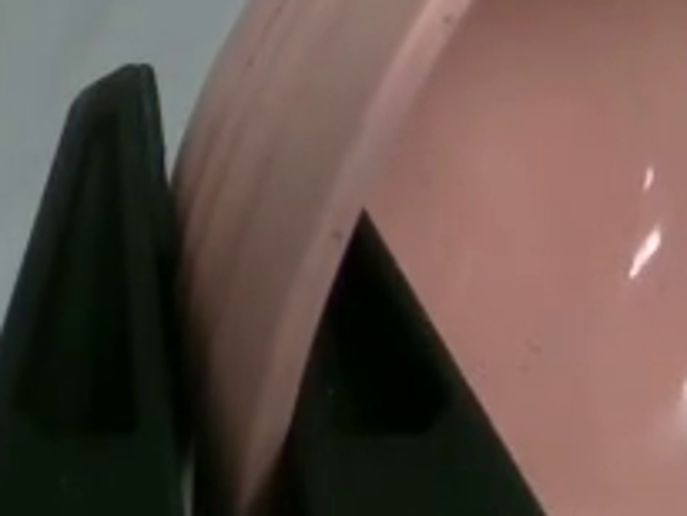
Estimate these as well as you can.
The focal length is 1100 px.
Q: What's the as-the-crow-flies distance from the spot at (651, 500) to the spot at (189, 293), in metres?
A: about 0.112 metres
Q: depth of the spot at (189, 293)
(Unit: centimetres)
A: about 9.8 centimetres
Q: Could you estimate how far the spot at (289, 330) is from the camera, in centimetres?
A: about 8.4 centimetres
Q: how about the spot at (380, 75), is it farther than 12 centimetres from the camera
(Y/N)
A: N
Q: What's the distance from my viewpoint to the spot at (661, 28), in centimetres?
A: about 16.7 centimetres
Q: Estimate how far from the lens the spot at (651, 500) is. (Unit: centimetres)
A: about 18.6 centimetres
